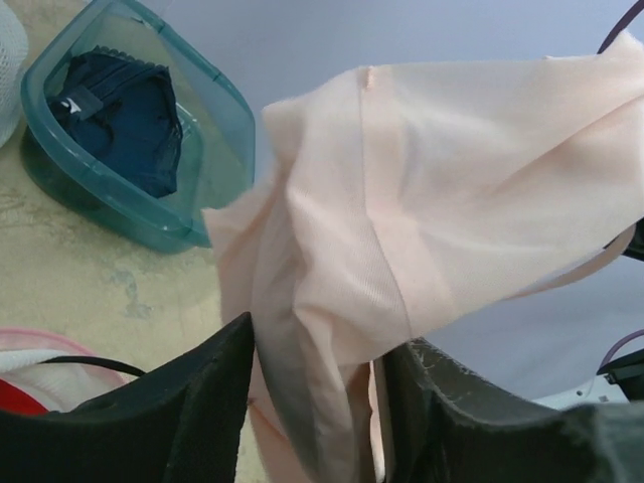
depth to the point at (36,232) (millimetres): 394
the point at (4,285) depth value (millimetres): 347
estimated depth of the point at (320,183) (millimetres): 98
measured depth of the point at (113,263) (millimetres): 439
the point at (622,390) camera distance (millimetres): 440
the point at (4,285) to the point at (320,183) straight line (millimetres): 355
